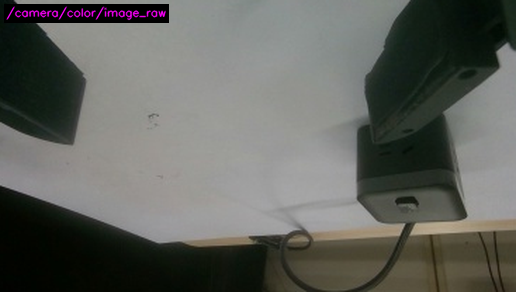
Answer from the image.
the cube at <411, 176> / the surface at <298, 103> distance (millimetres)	89
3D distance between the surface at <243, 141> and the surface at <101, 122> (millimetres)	139
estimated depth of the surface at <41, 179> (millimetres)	461
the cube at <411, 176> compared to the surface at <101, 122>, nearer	cube at <411, 176>
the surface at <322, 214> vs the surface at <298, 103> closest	surface at <298, 103>
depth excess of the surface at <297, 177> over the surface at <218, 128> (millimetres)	54
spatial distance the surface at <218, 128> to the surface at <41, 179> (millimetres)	361
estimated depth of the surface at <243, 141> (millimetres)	278
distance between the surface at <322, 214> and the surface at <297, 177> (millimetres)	99
